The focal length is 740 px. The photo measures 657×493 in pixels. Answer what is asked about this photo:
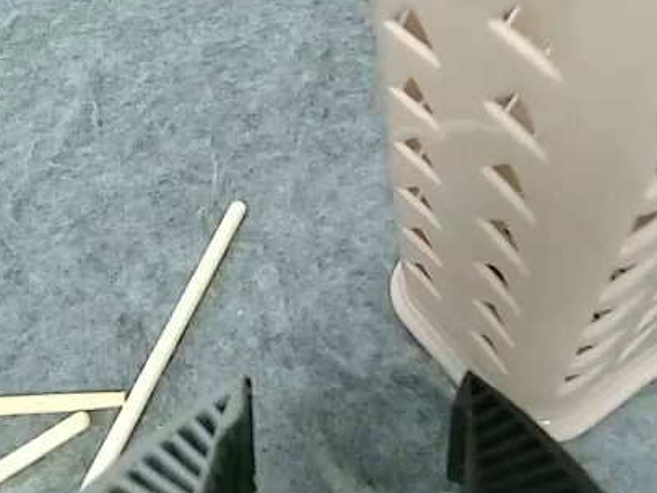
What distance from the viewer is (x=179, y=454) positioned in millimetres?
105

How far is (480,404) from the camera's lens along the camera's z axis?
117 mm

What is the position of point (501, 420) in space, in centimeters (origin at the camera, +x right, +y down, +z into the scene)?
(2.7, 2.7, 11.3)

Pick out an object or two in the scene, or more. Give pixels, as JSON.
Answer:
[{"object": "basket", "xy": [607, 142]}]

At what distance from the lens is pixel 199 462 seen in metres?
0.102

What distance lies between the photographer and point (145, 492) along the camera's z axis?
9.6 centimetres

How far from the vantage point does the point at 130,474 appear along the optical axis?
0.099 m

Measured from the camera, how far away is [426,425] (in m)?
0.226

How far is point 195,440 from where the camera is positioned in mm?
109

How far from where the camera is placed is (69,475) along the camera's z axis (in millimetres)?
223
